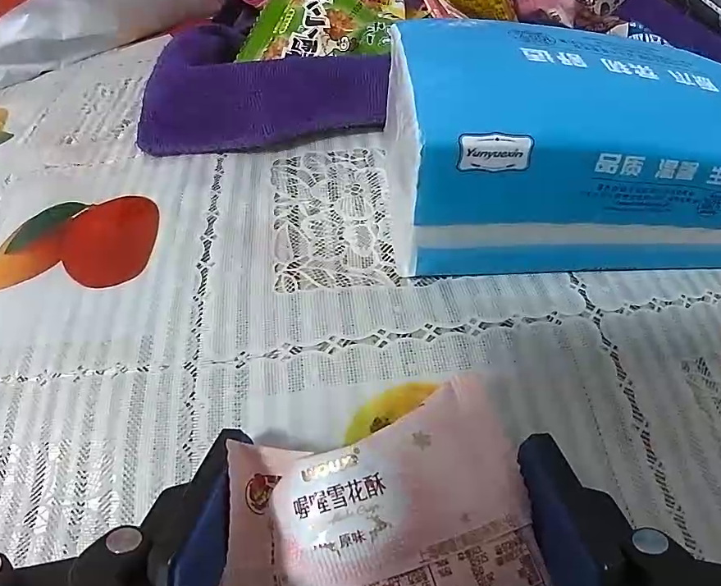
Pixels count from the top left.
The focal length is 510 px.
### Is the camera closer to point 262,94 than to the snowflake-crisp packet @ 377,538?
No.

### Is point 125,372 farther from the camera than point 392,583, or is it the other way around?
Point 125,372.

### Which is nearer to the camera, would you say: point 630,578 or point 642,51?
Point 630,578.

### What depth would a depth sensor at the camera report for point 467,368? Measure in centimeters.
13.8 centimetres.

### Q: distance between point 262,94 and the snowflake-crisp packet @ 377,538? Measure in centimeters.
17.1 centimetres.

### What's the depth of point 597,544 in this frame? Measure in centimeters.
6.8 centimetres.

